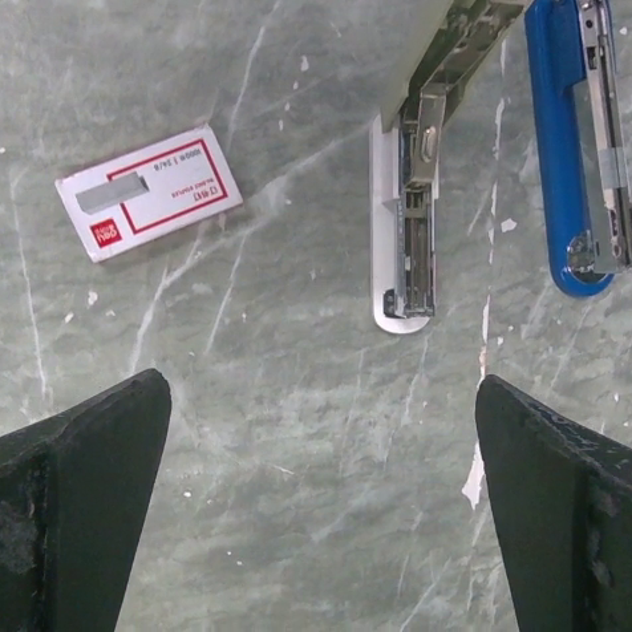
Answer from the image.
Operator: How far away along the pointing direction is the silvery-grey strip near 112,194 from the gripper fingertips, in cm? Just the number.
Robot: 10.8
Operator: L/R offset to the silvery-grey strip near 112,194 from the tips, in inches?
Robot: 3.6 to the left
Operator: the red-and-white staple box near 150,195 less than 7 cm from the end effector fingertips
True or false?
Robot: False.
